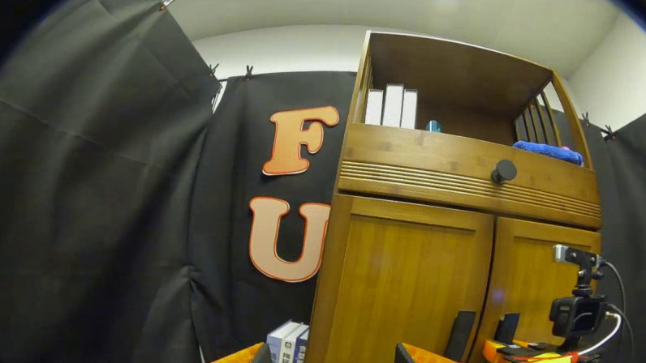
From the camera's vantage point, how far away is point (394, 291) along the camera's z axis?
370 millimetres

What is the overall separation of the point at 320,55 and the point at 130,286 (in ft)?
5.125

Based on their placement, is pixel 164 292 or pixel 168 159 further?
pixel 168 159

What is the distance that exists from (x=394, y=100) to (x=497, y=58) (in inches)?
15.69

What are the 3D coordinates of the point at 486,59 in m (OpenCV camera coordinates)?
(0.477, -0.450, 0.596)

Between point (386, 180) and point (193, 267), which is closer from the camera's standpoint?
point (386, 180)

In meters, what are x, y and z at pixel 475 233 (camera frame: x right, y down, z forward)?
(0.256, 0.091, 0.373)

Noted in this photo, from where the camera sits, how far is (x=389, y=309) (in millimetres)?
360

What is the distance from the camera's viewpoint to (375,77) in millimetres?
846

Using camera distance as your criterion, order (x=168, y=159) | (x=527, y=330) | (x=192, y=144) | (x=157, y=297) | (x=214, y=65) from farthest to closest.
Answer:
(x=214, y=65) > (x=192, y=144) > (x=168, y=159) > (x=157, y=297) > (x=527, y=330)

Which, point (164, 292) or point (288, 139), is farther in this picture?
point (288, 139)

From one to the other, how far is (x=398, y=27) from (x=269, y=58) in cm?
94.4

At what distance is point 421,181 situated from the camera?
0.424 m

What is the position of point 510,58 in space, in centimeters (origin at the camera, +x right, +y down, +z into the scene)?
(54.1, -45.5, 54.6)

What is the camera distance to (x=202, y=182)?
3.179 feet

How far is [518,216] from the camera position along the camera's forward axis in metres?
0.369

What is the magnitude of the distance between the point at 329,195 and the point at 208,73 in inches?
34.85

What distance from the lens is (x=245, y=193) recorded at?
0.978 meters

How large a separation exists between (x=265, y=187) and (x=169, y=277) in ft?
1.765

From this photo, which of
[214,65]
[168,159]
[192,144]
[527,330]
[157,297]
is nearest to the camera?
[527,330]

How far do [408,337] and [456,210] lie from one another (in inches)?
10.14

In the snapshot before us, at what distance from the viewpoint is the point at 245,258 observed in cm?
91.6

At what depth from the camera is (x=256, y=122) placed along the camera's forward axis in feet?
3.523
